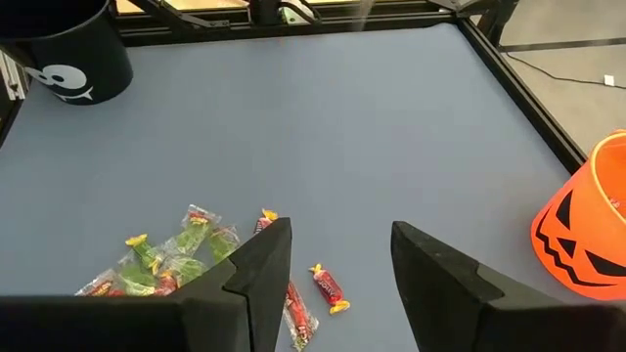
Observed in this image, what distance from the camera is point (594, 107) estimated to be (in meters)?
1.831

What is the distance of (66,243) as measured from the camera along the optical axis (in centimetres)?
32.7

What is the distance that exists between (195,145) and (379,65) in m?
0.322

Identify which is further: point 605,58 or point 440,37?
point 605,58

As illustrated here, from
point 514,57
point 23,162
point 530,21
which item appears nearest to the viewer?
point 23,162

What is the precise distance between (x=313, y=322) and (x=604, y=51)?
292.8 centimetres

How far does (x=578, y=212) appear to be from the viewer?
0.291 meters

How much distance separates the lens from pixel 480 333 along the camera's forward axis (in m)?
0.060

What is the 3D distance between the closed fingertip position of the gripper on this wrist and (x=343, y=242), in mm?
246

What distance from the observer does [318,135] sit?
43.3cm

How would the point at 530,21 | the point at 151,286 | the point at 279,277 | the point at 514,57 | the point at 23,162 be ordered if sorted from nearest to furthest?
the point at 279,277 → the point at 151,286 → the point at 23,162 → the point at 514,57 → the point at 530,21

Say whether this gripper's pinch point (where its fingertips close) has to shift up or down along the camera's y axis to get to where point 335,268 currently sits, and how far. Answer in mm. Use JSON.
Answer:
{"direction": "down", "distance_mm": 76}

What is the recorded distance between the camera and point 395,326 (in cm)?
30.2

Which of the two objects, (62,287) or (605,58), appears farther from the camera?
(605,58)

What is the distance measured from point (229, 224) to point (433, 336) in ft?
0.989

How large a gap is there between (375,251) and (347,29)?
1.380ft

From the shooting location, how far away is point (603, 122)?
5.768 feet

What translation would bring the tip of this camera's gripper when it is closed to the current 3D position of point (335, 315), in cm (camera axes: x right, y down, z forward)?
(0.9, 11.4, 19.5)

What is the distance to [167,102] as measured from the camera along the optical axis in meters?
0.453

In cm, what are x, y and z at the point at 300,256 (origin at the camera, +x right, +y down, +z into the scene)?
(-1.5, 8.4, 33.6)

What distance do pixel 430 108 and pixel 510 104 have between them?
0.133 metres

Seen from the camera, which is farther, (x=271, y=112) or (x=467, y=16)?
(x=467, y=16)

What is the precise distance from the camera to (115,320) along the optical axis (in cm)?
3.5

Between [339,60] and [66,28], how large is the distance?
0.403m

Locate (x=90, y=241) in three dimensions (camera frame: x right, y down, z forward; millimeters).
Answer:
(-237, 67, 331)

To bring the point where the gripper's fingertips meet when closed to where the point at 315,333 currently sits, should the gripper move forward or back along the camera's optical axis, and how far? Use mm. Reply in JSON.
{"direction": "forward", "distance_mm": 185}

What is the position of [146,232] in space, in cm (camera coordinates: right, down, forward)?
(-18.2, 5.9, 34.0)
